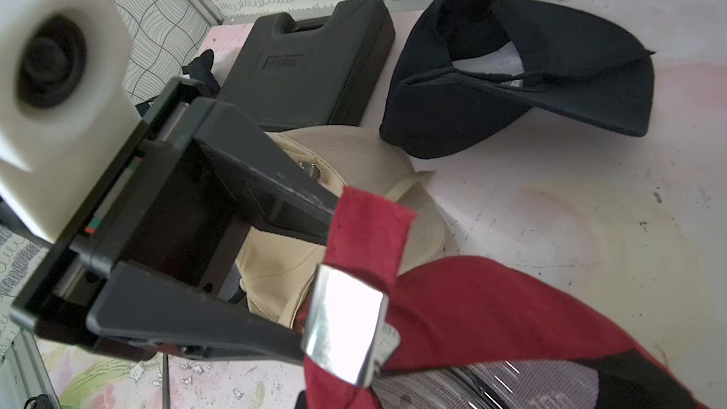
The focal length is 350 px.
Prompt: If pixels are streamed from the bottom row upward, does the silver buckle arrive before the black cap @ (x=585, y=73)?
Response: Yes.

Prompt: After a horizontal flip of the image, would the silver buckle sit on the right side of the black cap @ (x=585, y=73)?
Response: Yes.

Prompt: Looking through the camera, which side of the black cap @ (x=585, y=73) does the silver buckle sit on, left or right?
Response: Left.

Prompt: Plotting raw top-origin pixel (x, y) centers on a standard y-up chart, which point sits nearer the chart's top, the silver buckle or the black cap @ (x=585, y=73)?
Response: The silver buckle.

